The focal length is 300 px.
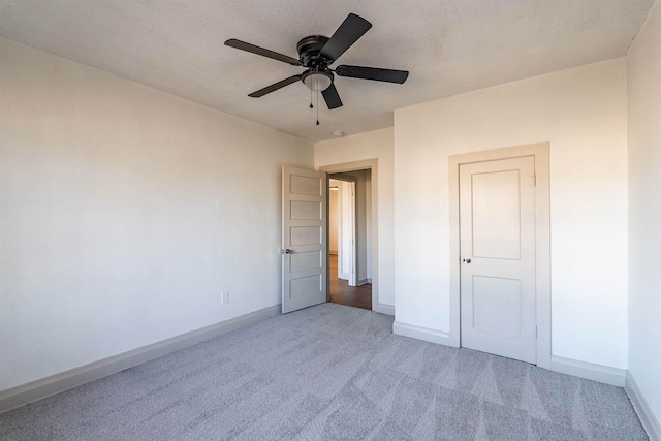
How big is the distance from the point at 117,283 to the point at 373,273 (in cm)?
310

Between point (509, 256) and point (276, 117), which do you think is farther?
point (276, 117)

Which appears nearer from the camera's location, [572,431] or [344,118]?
[572,431]

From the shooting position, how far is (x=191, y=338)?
127 inches

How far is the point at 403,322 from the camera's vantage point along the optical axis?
3475mm

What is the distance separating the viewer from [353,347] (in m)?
3.12

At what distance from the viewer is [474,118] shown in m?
3.05

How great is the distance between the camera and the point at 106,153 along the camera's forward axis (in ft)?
8.71

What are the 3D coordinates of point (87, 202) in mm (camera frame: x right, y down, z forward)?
(-2085, -151, 2531)

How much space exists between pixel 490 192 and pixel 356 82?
1.71 m

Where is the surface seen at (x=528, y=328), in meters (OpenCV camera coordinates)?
(1.84, 1.01, 2.75)

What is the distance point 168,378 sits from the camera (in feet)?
8.30

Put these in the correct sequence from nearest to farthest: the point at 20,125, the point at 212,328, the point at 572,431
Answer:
the point at 572,431
the point at 20,125
the point at 212,328

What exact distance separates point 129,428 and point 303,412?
1.13 meters

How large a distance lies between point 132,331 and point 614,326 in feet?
13.8

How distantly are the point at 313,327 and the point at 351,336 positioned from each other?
0.53 m

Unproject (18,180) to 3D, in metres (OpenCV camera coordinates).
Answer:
(-2.32, -0.30, 2.20)

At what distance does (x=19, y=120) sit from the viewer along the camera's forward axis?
7.23ft

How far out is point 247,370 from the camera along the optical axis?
265 cm

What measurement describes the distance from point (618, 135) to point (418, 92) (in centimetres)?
169

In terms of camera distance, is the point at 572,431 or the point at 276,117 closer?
the point at 572,431

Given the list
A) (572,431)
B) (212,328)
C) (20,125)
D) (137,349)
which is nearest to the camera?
(572,431)

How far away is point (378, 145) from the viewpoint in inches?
170
